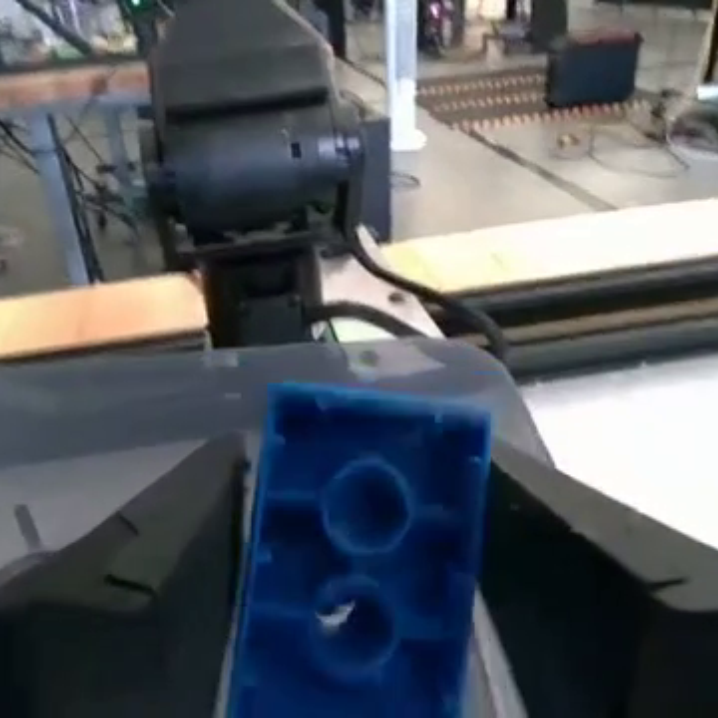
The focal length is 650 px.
**Question:** Please report the distance between the fingertips and the blue block seen at 358,543. [mm]
**Answer:** 23 millimeters

